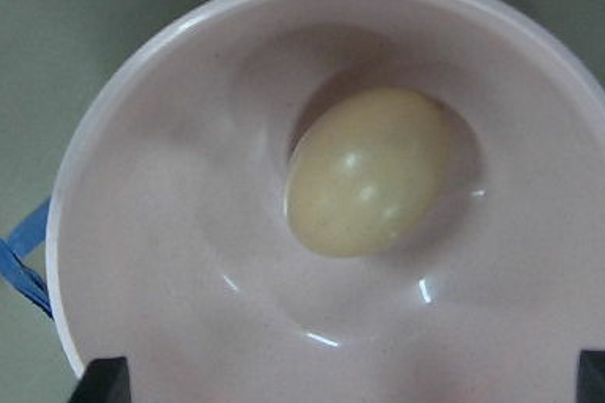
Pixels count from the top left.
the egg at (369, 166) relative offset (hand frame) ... 1.0 centimetres to the right, 3.7 centimetres up, 5.3 centimetres forward.
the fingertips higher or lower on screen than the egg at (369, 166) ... Lower.
